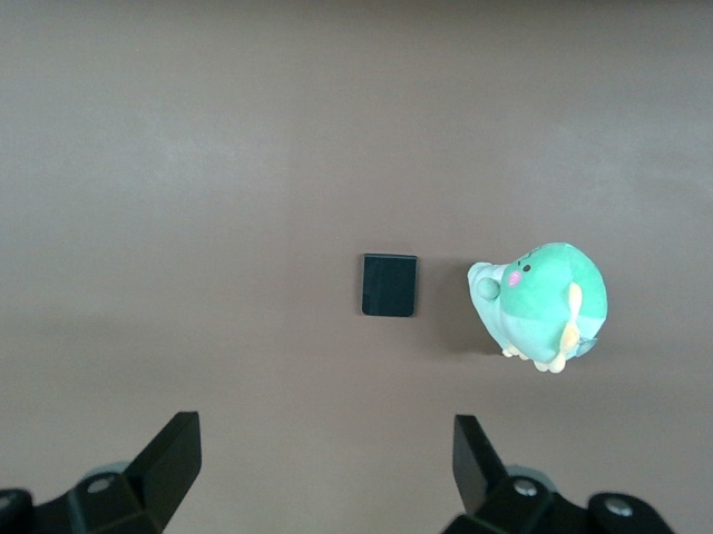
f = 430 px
measured depth of the spot at pixel [496, 63]: 56.6 centimeters
depth reading for the spot at pixel [592, 478]: 61.9 centimeters
estimated 3D distance, the spot at pixel [253, 117] to the spot at pixel [533, 160]: 38.2 centimeters
the spot at pixel [664, 436] → the spot at pixel [90, 75] length: 95.0 centimeters
the spot at pixel [105, 188] to the spot at pixel [592, 478] dist: 81.0 centimeters
